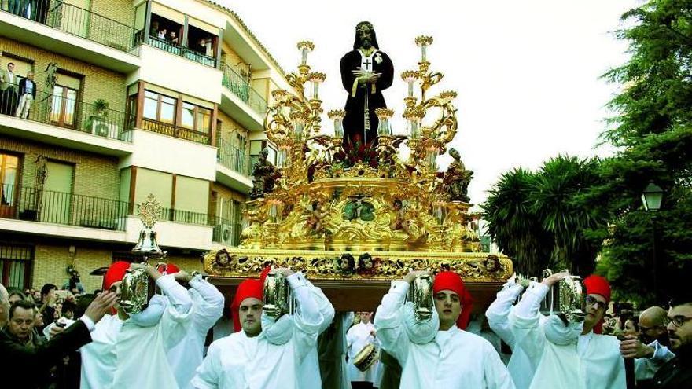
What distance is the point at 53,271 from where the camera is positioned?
17.6 meters

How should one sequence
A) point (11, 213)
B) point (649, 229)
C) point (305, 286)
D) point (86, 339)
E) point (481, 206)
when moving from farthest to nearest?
1. point (481, 206)
2. point (11, 213)
3. point (649, 229)
4. point (305, 286)
5. point (86, 339)

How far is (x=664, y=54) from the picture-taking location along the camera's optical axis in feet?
47.9

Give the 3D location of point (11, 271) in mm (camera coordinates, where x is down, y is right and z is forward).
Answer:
(2034, -8831, 16797)

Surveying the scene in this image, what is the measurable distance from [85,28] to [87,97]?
79.2 inches

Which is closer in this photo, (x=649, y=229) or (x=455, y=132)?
(x=455, y=132)

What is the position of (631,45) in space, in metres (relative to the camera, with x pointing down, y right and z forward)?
(-3.94, 7.57, 16.86)

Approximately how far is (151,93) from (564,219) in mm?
12925

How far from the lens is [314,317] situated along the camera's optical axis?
15.1ft

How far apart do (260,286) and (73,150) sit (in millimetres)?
15566

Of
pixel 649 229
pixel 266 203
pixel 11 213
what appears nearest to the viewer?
pixel 266 203

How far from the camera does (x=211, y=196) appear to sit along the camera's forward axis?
22.1 m

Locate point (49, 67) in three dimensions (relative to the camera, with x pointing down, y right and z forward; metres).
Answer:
(-3.53, -8.25, 17.73)

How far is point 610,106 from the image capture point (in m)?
19.4

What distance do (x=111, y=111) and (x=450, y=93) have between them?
557 inches

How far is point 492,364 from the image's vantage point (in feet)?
13.7

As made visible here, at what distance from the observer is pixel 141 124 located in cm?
1936

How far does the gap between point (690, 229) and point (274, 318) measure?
33.4ft

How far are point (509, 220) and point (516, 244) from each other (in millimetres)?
732

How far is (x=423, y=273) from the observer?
4312mm

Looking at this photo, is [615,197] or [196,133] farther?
[196,133]

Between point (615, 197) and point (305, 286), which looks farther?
point (615, 197)

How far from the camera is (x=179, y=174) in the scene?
66.4 feet
